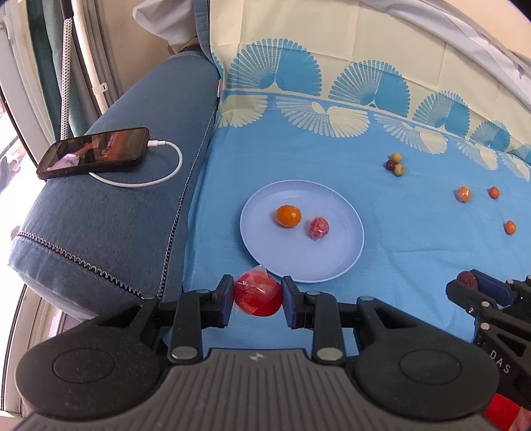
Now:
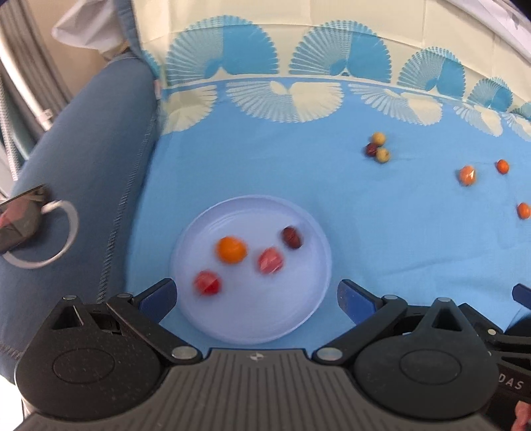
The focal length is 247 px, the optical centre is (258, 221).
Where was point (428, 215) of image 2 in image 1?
[431, 217]
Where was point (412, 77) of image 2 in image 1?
[425, 114]
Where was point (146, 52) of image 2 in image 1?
[213, 55]
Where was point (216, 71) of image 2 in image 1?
[270, 84]
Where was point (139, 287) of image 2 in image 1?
[204, 237]
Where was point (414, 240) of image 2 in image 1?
[421, 232]
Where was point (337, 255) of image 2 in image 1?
[365, 233]
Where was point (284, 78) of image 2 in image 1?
[324, 101]
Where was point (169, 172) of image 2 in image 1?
[229, 156]
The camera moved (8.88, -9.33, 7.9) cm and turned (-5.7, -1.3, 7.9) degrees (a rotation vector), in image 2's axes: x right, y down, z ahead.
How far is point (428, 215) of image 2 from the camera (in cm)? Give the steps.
Match in image 1: (431, 217)
Lens distortion: too large to triangulate
Depth ≈ 34.2 cm
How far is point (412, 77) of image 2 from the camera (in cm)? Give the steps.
Match in image 1: (425, 114)
Lens distortion: too large to triangulate
Depth ≈ 50.1 cm
